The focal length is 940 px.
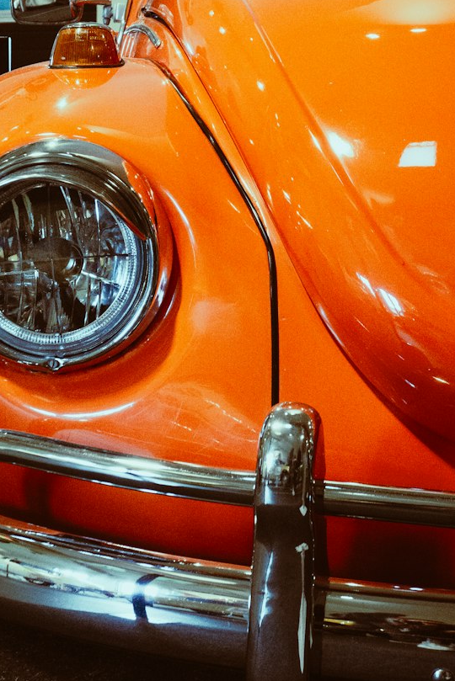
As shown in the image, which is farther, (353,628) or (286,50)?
(286,50)

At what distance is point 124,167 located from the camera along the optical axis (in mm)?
1014

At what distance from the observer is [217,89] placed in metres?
1.10

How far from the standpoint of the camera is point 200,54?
45.3 inches

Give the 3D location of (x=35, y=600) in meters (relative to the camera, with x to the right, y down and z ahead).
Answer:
(-0.19, 0.26, 0.97)

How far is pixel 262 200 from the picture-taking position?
3.36 ft

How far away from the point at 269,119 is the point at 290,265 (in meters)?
0.17

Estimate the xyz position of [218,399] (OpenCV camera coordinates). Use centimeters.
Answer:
(-1, 6, 100)

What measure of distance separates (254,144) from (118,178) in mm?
161

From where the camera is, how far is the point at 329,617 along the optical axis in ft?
2.96

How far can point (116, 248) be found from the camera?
1005 mm

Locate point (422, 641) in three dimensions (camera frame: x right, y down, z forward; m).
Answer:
(0.17, 0.27, 0.89)

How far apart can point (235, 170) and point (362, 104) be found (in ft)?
0.52

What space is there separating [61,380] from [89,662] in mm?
473

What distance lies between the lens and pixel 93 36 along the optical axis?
1.25 m

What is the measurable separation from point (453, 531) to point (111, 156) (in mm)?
523

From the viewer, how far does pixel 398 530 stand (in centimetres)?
97

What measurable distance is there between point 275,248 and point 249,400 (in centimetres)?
16

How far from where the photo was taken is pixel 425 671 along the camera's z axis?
2.91ft
